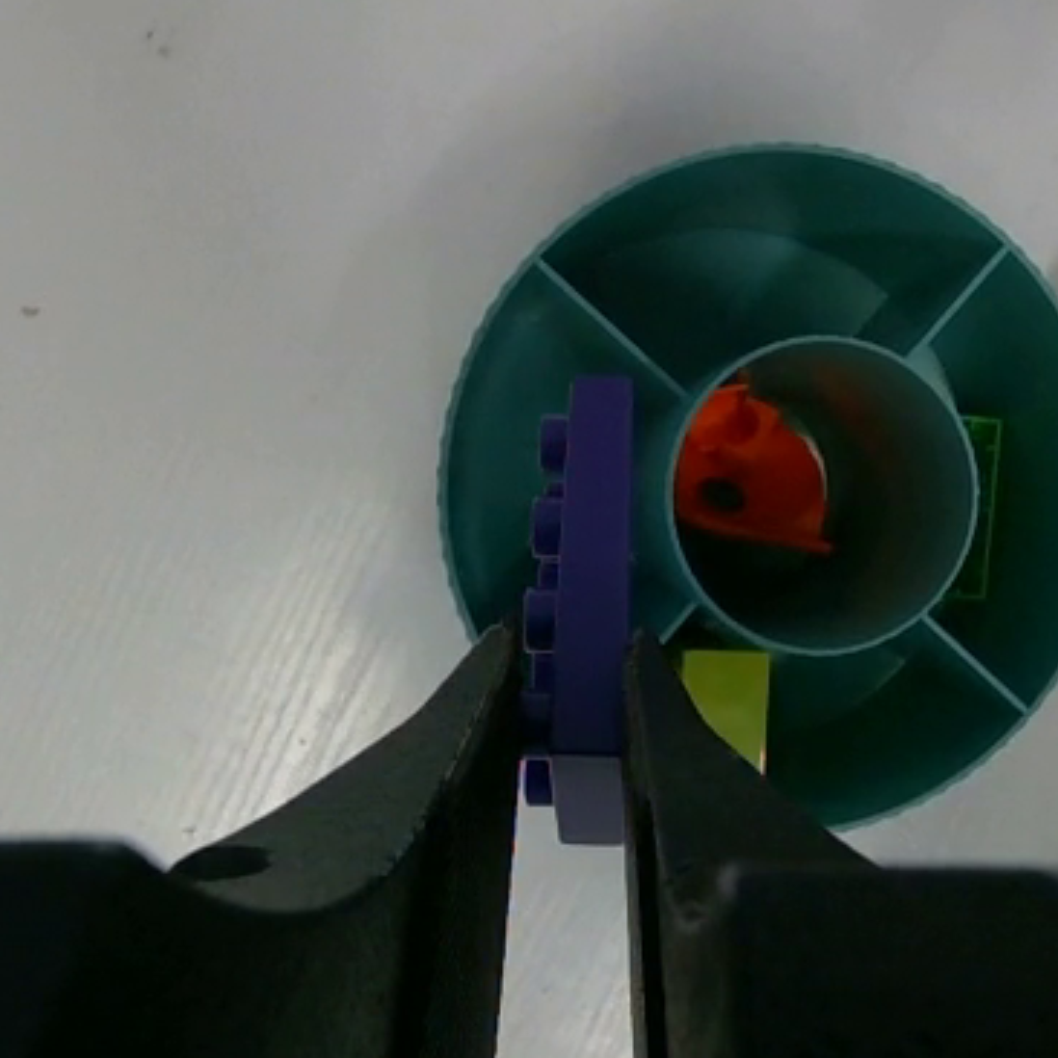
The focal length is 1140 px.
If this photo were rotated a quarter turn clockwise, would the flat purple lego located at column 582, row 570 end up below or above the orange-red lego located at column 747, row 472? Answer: Above.
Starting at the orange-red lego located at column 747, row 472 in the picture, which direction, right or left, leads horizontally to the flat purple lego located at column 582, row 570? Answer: Left.
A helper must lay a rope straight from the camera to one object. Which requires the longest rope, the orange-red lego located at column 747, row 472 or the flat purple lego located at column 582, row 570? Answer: The orange-red lego.
